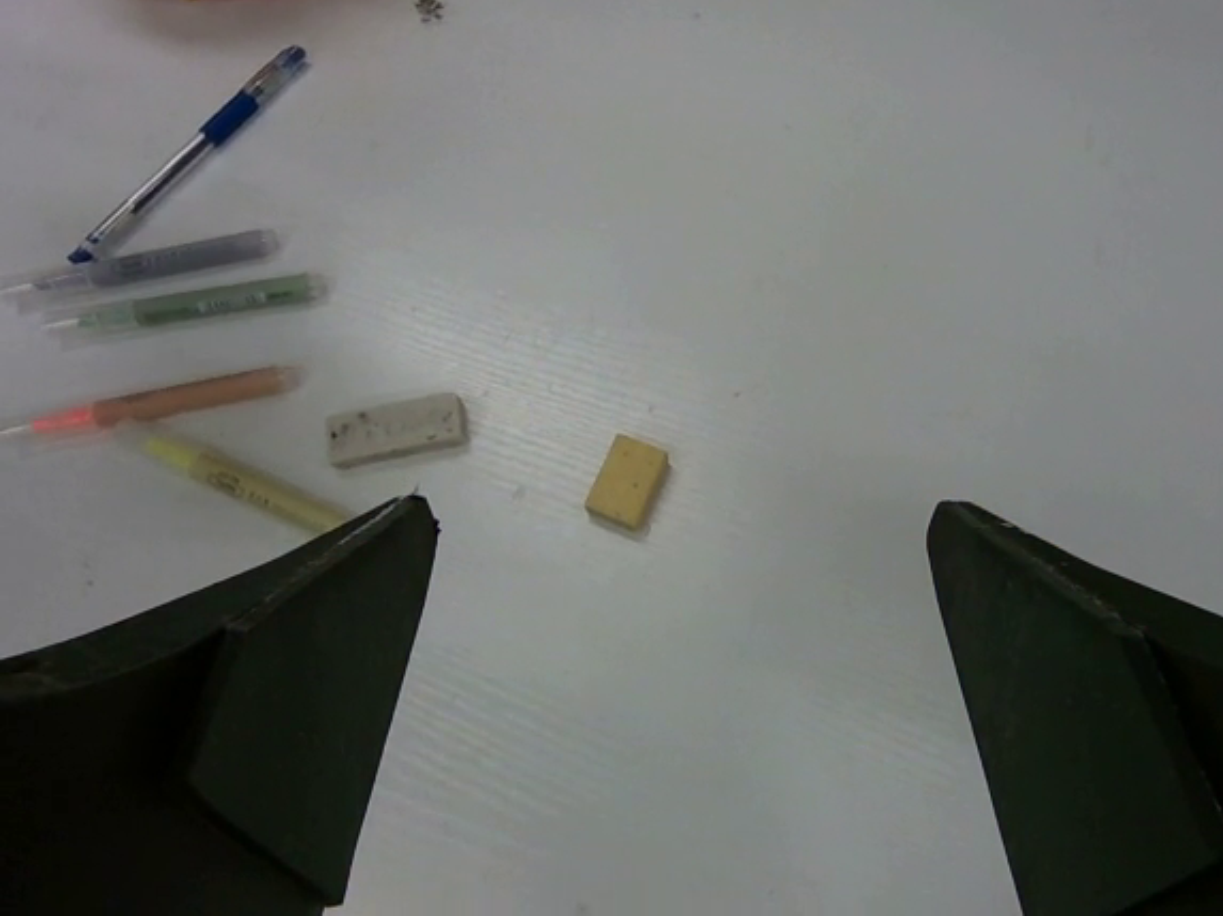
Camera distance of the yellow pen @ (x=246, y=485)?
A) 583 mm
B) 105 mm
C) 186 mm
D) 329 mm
D)
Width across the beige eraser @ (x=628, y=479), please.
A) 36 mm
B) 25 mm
B)
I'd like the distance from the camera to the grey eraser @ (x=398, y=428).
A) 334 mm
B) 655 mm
A)
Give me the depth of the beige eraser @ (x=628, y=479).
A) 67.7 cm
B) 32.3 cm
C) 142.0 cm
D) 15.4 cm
B)
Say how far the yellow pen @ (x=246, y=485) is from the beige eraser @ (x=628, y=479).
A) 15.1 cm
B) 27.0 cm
A)
